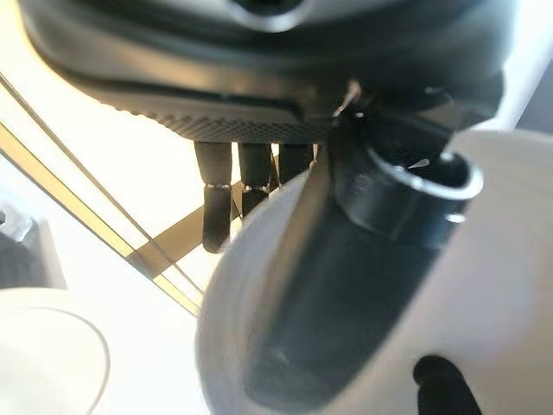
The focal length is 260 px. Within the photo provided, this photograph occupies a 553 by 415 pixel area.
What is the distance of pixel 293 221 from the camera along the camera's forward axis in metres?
0.069

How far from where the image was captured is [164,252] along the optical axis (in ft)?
2.626

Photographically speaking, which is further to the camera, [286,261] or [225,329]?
[225,329]

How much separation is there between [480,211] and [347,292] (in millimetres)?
122

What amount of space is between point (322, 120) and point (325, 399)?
81mm

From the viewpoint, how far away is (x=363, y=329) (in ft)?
0.221

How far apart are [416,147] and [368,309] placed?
3.9 centimetres

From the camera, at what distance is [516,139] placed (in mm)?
114

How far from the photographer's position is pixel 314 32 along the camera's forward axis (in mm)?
45

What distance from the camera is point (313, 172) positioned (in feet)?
0.213

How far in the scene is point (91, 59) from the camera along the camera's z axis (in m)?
0.049

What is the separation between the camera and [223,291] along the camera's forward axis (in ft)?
0.317

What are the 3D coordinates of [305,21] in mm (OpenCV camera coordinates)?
(3, -33, 44)

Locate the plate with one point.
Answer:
(484, 303)

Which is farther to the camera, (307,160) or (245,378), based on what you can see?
(307,160)

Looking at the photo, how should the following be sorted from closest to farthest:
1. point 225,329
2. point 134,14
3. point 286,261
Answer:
point 134,14 < point 286,261 < point 225,329

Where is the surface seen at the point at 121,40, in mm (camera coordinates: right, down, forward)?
(-29, -31, 46)
